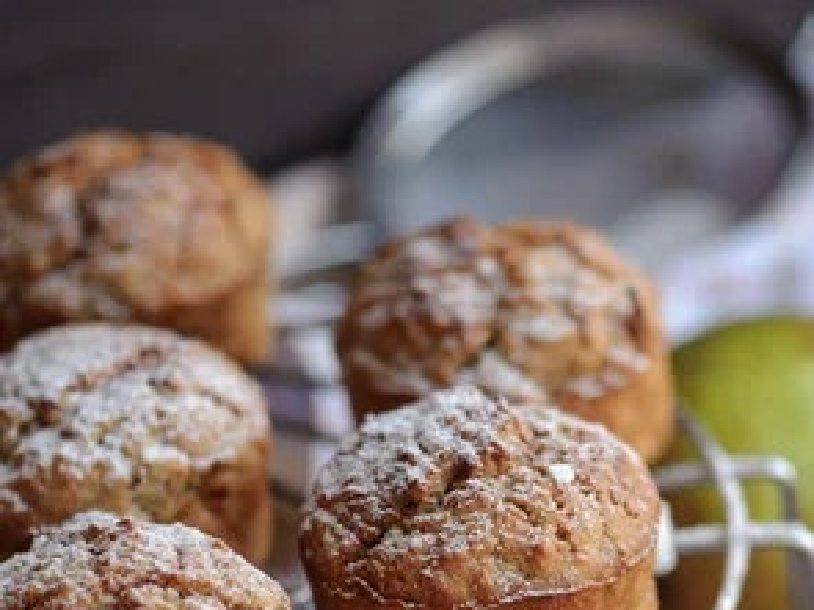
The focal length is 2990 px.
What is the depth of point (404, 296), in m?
0.58
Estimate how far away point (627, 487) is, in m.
0.54
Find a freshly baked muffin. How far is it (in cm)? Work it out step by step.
Position in the image: (484, 558)
Edge pixels: (302, 531), (652, 583)
Size in the image = sqrt((652 - 302)^2 + (583 - 531)^2) = 354 px
True size: about 6.3 cm
Distance = focal length * true size / size in the image = 2990 * 6.3 / 354 = 53.2 cm
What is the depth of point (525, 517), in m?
0.52
